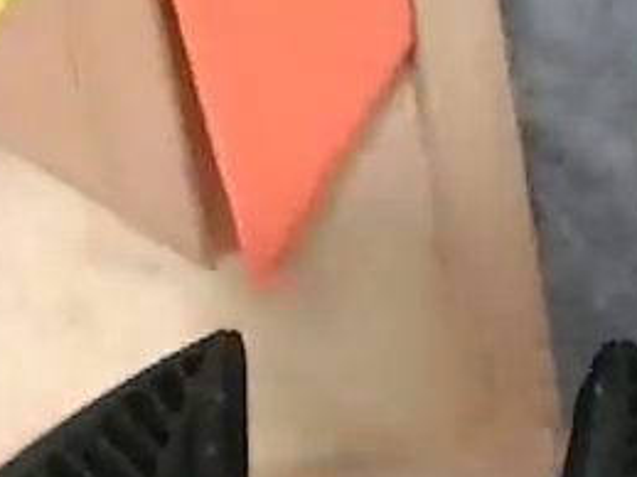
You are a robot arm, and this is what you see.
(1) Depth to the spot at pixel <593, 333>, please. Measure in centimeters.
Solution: 14.0 centimeters.
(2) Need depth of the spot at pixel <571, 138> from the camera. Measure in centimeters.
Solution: 13.6 centimeters.
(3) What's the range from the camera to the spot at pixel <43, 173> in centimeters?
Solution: 12.9 centimeters.
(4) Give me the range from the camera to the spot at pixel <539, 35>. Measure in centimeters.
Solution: 13.4 centimeters.
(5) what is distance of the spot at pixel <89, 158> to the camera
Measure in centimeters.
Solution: 12.3 centimeters.
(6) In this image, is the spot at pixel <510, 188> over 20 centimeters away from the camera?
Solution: No.
